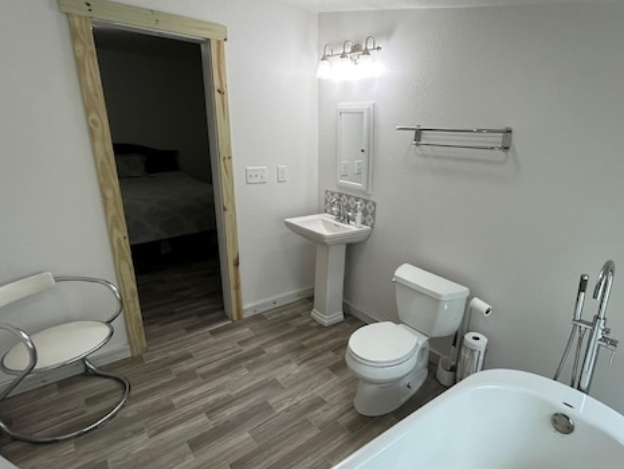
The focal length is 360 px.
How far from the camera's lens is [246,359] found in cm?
251

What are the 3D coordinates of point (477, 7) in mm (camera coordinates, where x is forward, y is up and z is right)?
(1769, 1166, 857)

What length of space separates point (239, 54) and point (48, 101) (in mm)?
1108

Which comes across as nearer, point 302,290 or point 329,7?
point 329,7

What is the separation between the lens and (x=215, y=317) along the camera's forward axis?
9.95ft

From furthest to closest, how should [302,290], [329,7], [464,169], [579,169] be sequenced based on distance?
[302,290] > [329,7] > [464,169] > [579,169]

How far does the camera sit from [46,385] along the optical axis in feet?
7.74

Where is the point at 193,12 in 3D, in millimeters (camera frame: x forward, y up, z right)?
(2287, 1331, -689)

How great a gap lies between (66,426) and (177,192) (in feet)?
8.03

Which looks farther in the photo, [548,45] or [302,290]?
[302,290]

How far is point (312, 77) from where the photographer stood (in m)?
2.83

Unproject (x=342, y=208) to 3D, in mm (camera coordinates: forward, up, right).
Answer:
(2890, 202, 267)

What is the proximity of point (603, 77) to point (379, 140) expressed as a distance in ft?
4.32

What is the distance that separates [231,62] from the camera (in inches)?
97.6

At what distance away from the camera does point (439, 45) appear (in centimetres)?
197

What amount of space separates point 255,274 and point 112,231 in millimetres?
1063

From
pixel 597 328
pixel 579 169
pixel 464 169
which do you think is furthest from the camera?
pixel 464 169

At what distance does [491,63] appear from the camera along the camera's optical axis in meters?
1.75

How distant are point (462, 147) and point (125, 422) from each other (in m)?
2.37

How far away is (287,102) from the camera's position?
2.77 m

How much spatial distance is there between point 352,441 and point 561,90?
6.46ft

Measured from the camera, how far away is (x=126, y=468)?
178cm

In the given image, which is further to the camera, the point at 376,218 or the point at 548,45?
the point at 376,218
